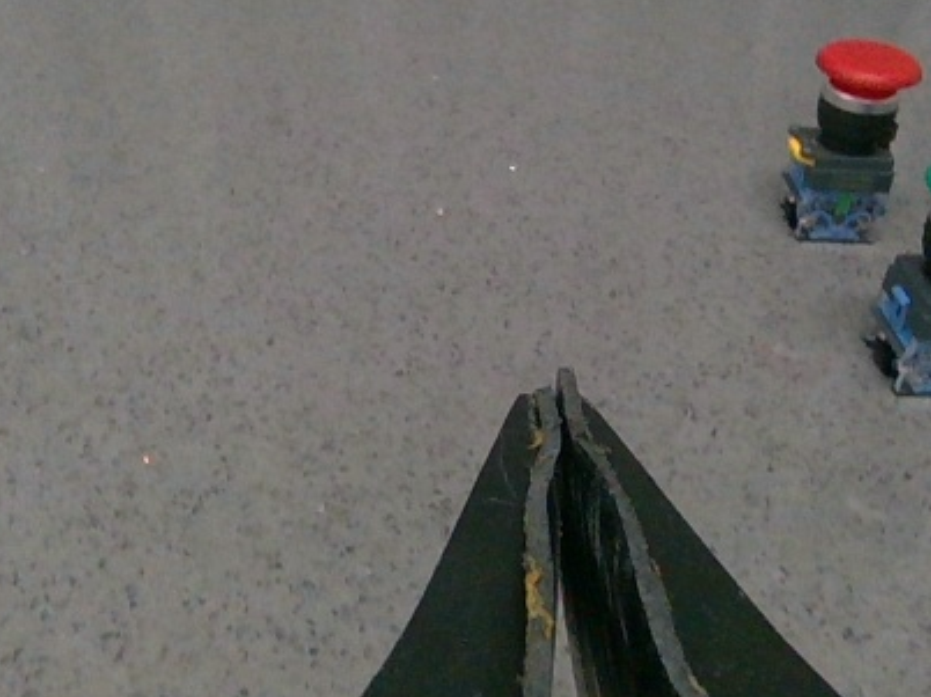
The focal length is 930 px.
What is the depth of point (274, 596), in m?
0.236
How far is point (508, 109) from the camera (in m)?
0.478
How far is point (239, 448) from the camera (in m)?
0.279
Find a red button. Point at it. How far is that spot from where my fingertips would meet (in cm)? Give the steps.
Where the fingertips would meet: pixel (531, 412), depth: about 10.2 cm
Red button: pixel (864, 70), depth: about 33.8 cm
Forward = object depth - fingertip depth = 33.8 - 10.2 = 23.6 cm
Right of the fingertips: about 14.3 cm
Down from the fingertips: about -7.5 cm
Distance = sqrt(forward^2 + right^2 + down^2) = sqrt(23.6^2 + 14.3^2 + (-7.5)^2) = 28.6 cm
